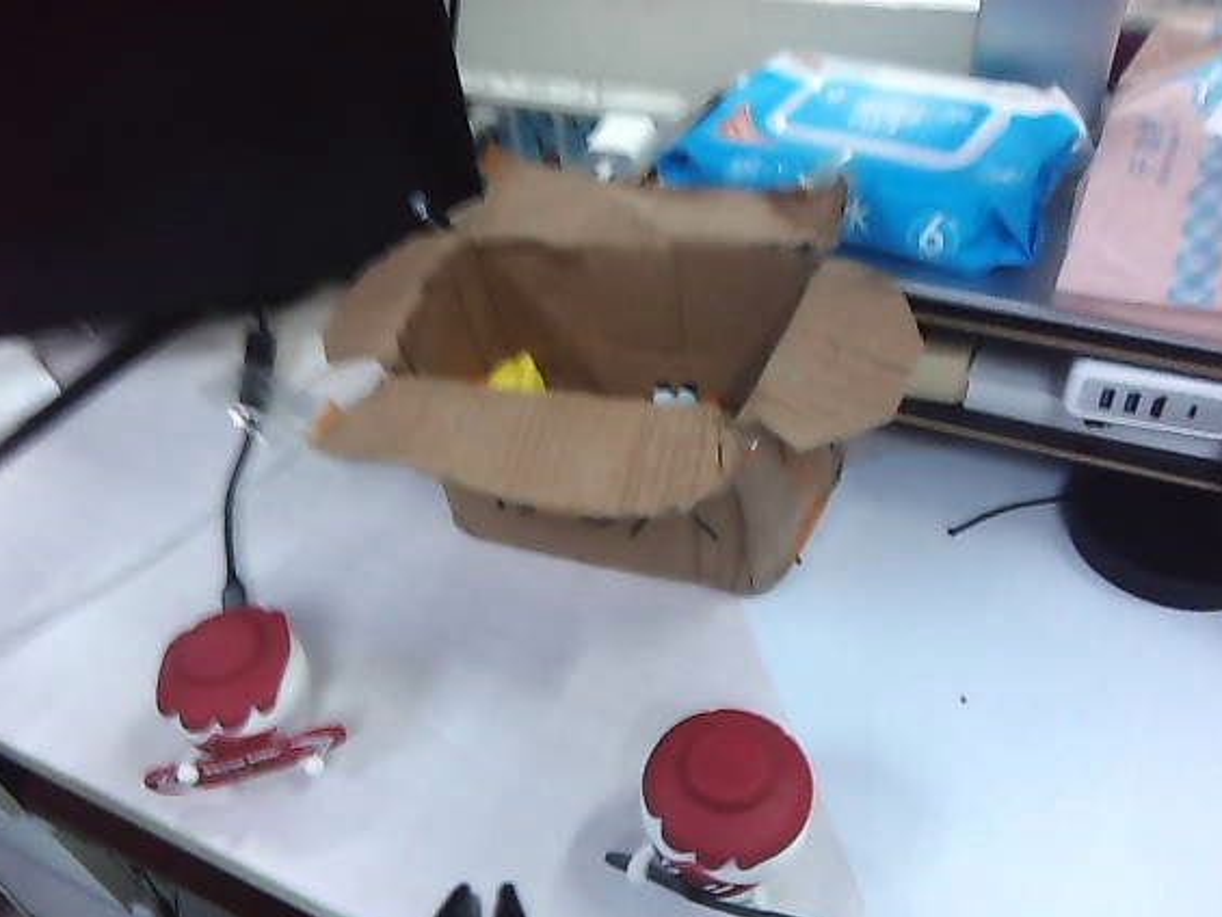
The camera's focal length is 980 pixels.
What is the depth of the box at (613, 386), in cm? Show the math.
Actual size ≈ 20.2 cm
Endpoints: (579, 560), (653, 189)
Size in the image = sqrt((653 - 579)^2 + (560 - 189)^2) = 378 px
Distance from the camera = focal length * actual size / size in the image = 980 * 20.2 / 378 = 52.4 cm
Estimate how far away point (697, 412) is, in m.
0.417
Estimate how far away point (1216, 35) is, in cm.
49.8
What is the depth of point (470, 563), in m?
0.557
